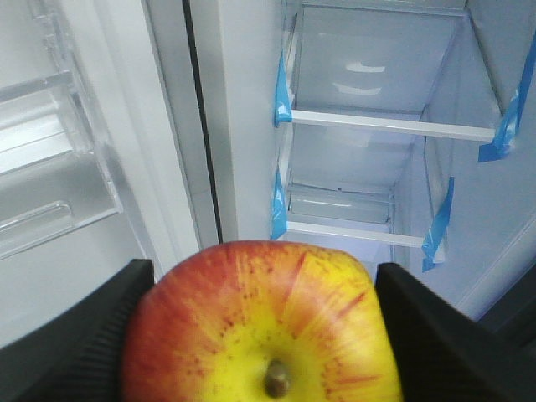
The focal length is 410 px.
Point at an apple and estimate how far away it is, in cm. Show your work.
Location: (264, 327)
Opposite edges: (132, 321), (383, 321)
Span in pixels = 383 - 132 = 251 px
Real span ≈ 5.8 cm
Depth = focal length × real span / span in pixels = 410 × 5.8 / 251 = 9.5 cm
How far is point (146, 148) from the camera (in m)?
0.271
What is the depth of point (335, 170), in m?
1.118
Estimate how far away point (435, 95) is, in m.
0.869
